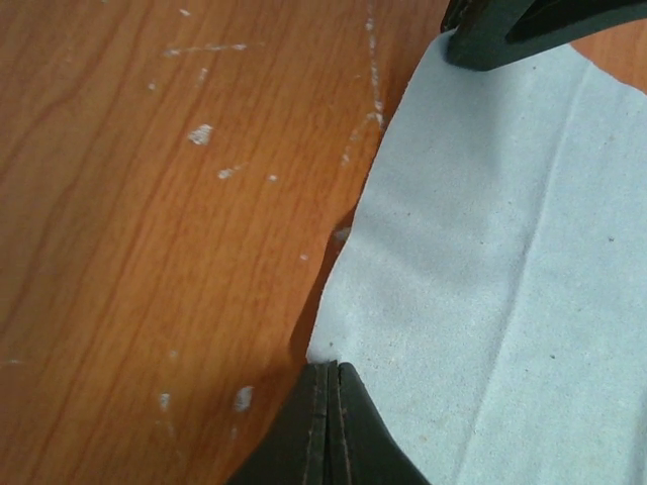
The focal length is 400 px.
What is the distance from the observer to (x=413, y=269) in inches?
4.12

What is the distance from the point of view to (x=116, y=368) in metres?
0.092

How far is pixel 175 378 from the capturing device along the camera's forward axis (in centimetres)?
9.4

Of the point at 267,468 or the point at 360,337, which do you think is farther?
the point at 360,337

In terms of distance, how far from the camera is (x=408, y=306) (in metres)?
0.103

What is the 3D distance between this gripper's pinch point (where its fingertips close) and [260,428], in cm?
1.9

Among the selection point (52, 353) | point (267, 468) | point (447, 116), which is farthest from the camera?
point (447, 116)

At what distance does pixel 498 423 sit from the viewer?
0.103 m

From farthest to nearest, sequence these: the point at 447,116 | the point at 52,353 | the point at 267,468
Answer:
the point at 447,116, the point at 52,353, the point at 267,468

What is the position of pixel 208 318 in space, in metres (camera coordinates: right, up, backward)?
(-0.027, -0.018, -0.097)

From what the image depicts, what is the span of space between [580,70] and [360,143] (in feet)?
0.253

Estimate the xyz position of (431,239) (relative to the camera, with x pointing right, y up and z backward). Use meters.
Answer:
(0.030, 0.001, -0.107)

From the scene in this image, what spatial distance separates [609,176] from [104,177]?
0.144 meters

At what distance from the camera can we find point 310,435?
0.201 feet

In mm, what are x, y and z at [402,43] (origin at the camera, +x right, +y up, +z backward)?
(25, 60, -117)

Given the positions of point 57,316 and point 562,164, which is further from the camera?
point 562,164

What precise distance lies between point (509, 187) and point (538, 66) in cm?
4.1

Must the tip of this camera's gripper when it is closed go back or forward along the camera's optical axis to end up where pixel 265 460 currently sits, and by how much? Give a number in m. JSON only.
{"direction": "back", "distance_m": 0.041}

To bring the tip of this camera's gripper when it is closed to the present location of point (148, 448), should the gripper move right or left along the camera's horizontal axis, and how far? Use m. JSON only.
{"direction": "left", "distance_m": 0.041}

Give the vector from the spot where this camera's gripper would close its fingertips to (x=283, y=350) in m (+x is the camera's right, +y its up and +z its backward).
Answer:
(-0.010, 0.008, -0.004)

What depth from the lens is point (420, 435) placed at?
0.326 ft

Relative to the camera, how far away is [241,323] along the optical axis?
0.098m

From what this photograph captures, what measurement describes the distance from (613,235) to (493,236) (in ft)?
0.130

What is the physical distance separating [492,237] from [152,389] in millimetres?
96

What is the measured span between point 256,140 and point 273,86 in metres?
0.017

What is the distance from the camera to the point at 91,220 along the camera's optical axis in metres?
0.096

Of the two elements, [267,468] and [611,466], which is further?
[611,466]
